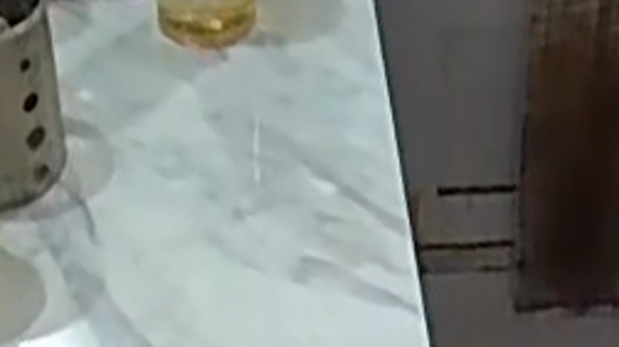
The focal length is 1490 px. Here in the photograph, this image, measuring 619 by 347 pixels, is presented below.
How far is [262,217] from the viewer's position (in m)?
0.92

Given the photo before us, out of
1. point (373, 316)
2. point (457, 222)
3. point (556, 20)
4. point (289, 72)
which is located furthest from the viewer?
point (457, 222)

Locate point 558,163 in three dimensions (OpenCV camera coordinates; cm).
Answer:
(21.2, -0.9, 128.4)

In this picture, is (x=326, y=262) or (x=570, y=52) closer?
(x=326, y=262)

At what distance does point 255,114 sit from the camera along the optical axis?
3.225ft

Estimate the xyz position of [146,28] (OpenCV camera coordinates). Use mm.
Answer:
(-118, -106, 1079)

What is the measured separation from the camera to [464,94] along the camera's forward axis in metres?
1.23

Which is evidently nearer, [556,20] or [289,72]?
[289,72]

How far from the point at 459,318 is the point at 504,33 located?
1.157ft

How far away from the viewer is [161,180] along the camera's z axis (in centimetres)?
93.8

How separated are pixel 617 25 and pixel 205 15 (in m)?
0.34

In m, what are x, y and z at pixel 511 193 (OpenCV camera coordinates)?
(0.175, 0.017, 1.307)

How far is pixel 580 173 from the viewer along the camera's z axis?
50.83 inches

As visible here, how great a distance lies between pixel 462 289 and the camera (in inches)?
54.96

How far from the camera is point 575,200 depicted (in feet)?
4.31

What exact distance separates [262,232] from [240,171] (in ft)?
0.18

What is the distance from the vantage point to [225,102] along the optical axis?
100.5cm

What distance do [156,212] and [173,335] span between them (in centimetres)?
10.1

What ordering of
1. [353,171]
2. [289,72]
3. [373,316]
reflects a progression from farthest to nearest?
[289,72]
[353,171]
[373,316]

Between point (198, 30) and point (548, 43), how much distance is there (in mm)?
294

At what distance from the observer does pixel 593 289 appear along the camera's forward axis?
1.38 meters

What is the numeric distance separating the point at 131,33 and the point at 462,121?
316 millimetres

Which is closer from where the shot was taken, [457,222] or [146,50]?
[146,50]
